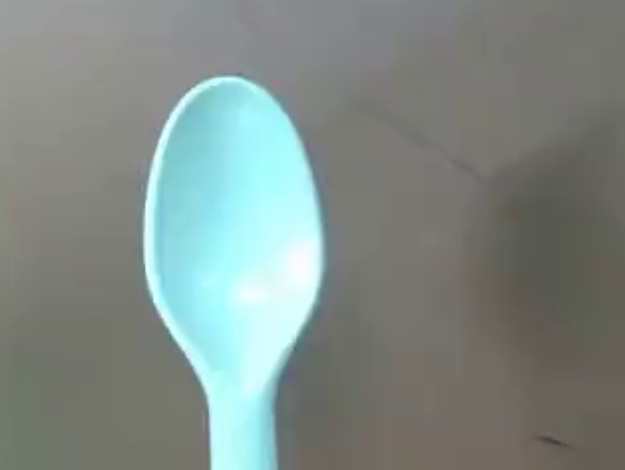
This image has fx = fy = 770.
Operator: In this picture, how far from the camera is point <46, 417>?
Robot: Around 29.9 centimetres
Operator: Is the camera closer to point <566, 80> than to point <466, 303>? Write 1 for yes and 0 for no.
Robot: 1
Operator: Out of point <528, 331> and point <235, 98>, which one is the farther away?
Robot: Point <528, 331>
Operator: Work out which of point <486, 170> and point <150, 417> is closer to the camera.
Robot: Point <486, 170>
Operator: distance from point <466, 303> to point <46, 417>?
Robot: Around 18.3 centimetres
Operator: how far is point <235, 98> from point <566, 80> in real life
Robot: Around 7.6 centimetres
Operator: Roughly how far is point <486, 170> from point <528, 331> in the actual scene?
Robot: Around 4.4 centimetres
